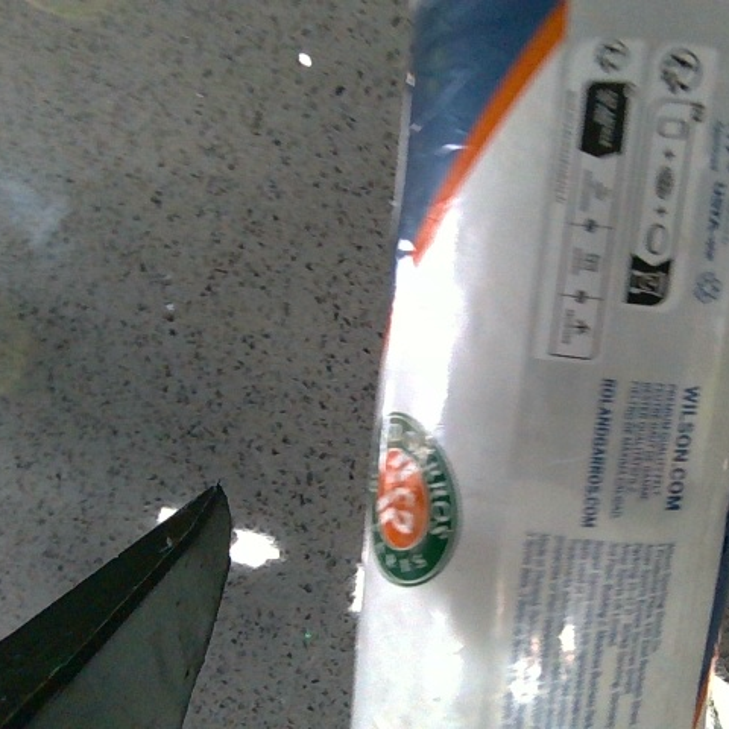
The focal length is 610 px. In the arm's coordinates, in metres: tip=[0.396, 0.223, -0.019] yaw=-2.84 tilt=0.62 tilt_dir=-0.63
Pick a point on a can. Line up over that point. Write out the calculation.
Can: pixel (590, 378)
Going straight down, the gripper lands at: (470, 507)
Error right in the image ≈ 0.021 m
Error up in the image ≈ 0.023 m
Image right, in the arm's axes = (cos(yaw), sin(yaw)) = (cos(-2.84), sin(-2.84)) = (-0.955, -0.297)
Image up, in the arm's axes = (-sin(yaw), cos(yaw)) = (0.297, -0.955)
Move = error right × image right + error up × image up = 0.021 × (-0.955, -0.297) + 0.023 × (0.297, -0.955) = (-0.013, -0.028) m
Goal = tip + move = (0.396, 0.223) + (-0.013, -0.028) = (0.383, 0.195) m
Distance to move = √((-0.013)² + (-0.028)²) = 0.031 m
Lined up to begin with (within 0.02 m)? 0.031 ≥ 0.02, so no
